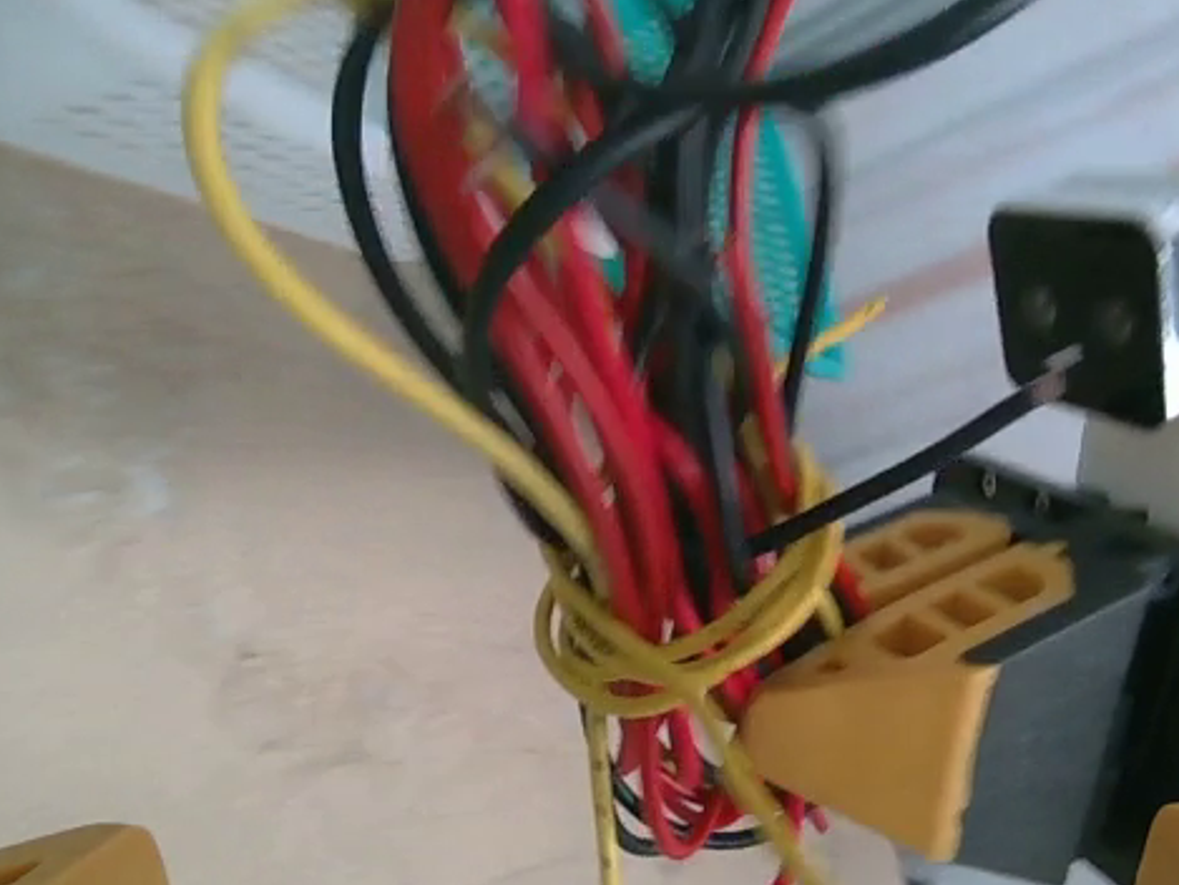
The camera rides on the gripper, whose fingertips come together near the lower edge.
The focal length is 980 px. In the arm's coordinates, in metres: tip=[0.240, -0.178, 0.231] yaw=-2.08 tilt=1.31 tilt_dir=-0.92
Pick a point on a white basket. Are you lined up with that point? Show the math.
White basket: at (59, 11)
Going straight down, the gripper lands: left of the image
Error right in the image ≈ -0.062 m, ignoring height (the point only appears right of the landing spot because of the viewpoint)
Error up in the image ≈ 0.178 m
Image right, in the arm's axes = (cos(yaw), sin(yaw)) = (cos(-2.08), sin(-2.08)) = (-0.487, -0.873)
Image up, in the arm's axes = (-sin(yaw), cos(yaw)) = (0.873, -0.487)
Move = error right × image right + error up × image up = -0.062 × (-0.487, -0.873) + 0.178 × (0.873, -0.487) = (0.186, -0.033) m
New position = tip + move = (0.240, -0.178) + (0.186, -0.033) = (0.426, -0.211) m
Distance to move = √(0.186² + (-0.033)²) = 0.189 m
Lined up (within 0.02 m)? 0.189 ≥ 0.02, so no
